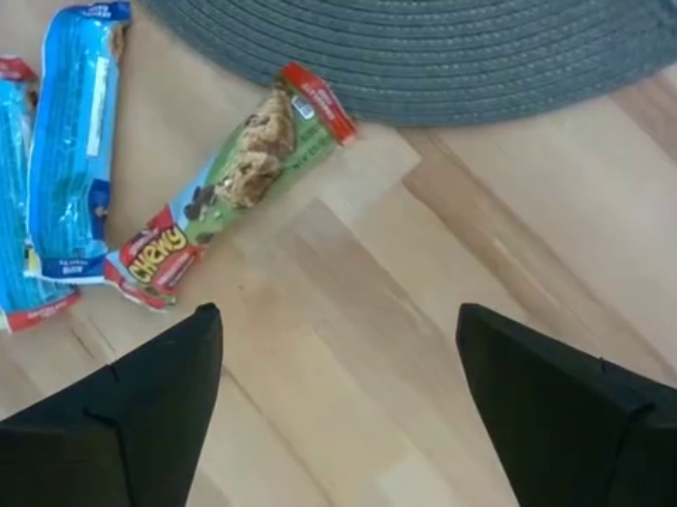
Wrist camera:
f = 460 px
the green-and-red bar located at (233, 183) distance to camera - 185 mm
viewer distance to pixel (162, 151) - 213 mm
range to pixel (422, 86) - 195 mm
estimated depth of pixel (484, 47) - 190 mm
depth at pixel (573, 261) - 193 mm
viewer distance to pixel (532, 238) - 194 mm
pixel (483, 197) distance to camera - 196 mm
